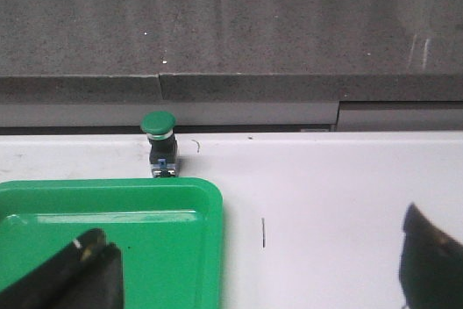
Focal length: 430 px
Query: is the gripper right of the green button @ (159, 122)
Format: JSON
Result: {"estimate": true}
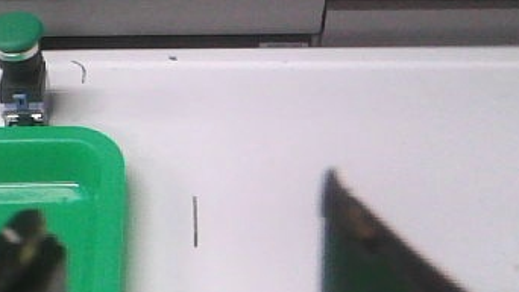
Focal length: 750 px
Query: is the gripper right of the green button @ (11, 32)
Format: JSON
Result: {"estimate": true}
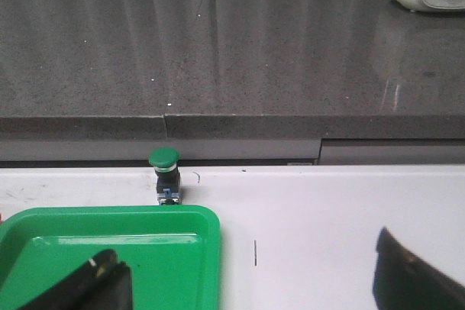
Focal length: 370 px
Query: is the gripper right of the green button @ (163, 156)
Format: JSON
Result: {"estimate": true}
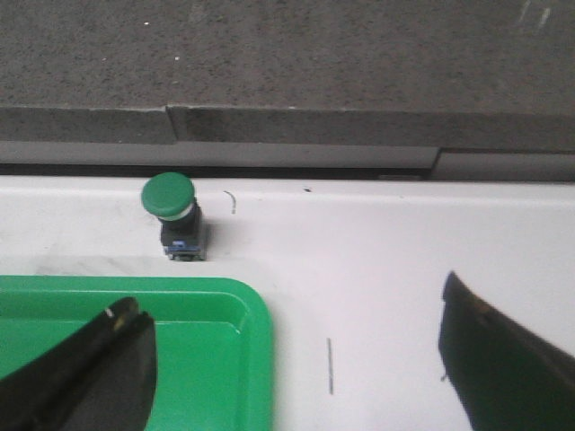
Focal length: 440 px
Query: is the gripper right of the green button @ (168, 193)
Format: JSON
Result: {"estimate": true}
